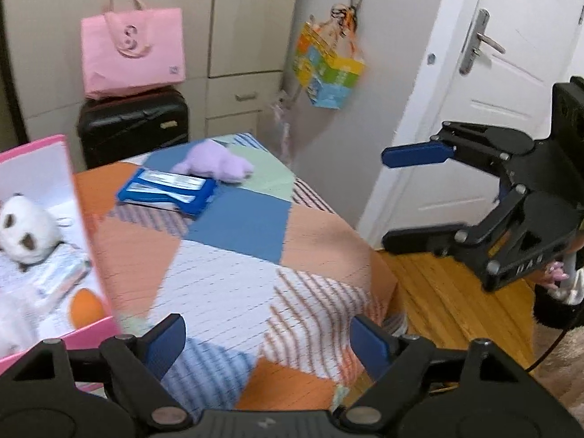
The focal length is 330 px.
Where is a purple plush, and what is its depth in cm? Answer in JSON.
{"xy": [216, 161], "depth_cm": 47.3}
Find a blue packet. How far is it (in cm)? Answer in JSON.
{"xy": [167, 190], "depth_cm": 43.2}
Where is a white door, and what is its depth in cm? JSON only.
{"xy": [483, 79], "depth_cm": 79.3}
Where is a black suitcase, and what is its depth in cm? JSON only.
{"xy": [132, 123], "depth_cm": 88.6}
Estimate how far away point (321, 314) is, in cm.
35.6
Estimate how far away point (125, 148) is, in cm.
92.9
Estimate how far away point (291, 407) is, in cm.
28.9
